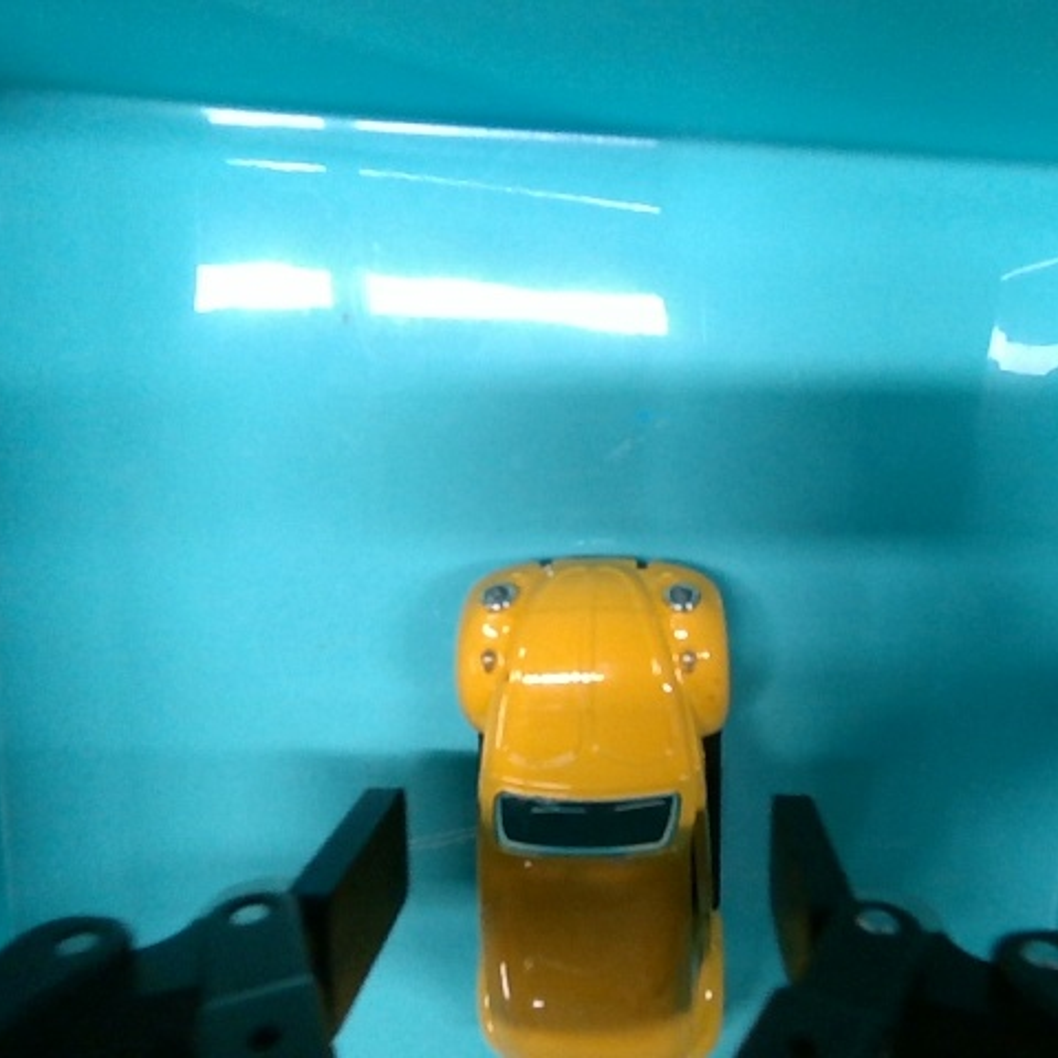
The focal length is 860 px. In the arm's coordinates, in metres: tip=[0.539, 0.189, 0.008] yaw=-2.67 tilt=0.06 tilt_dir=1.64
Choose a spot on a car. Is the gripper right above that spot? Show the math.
Car: at (591, 816)
Going straight down, the gripper lands at: (588, 861)
Offset right in the picture ≈ 0.003 m
Offset up in the picture ≈ 0.022 m
Picture right, in the arm's axes = (cos(yaw), sin(yaw)) = (cos(-2.67), sin(-2.67)) = (-0.891, -0.454)
Picture up, in the arm's axes = (-sin(yaw), cos(yaw)) = (0.454, -0.891)
Move = offset right × picture right + offset up × picture up = 0.003 × (-0.891, -0.454) + 0.022 × (0.454, -0.891) = (0.007, -0.021) m
Target = tip + move = (0.539, 0.189) + (0.007, -0.021) = (0.546, 0.168) m
Length of the move = √(0.007² + (-0.021)²) = 0.022 m
Lined up (within 0.02 m)? 0.022 ≥ 0.02, so no
